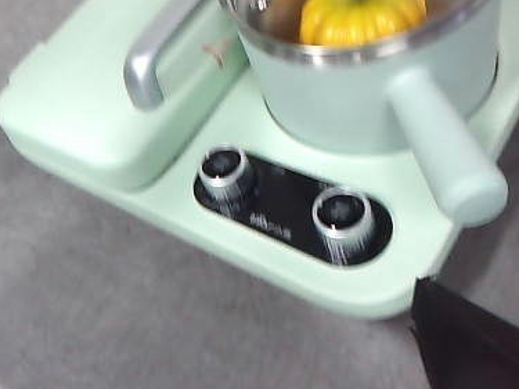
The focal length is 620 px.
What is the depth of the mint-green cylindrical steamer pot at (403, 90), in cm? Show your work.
True size ≈ 14.5 cm
Opposite edges: (246, 52), (495, 48)
Size in pixels = √((495 - 246)² + (52 - 48)²) = 249 px
Distance from the camera = focal length × true size / size in pixels = 620 × 14.5 / 249 = 36.1 cm
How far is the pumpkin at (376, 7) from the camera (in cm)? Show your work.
True size ≈ 7.8 cm
Opposite edges: (303, 7), (425, 7)
Size in pixels = 425 - 303 = 122 px
Distance from the camera = focal length × true size / size in pixels = 620 × 7.8 / 122 = 39.6 cm
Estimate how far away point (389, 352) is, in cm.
36.8
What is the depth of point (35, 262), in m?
0.501
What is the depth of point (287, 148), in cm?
41.7
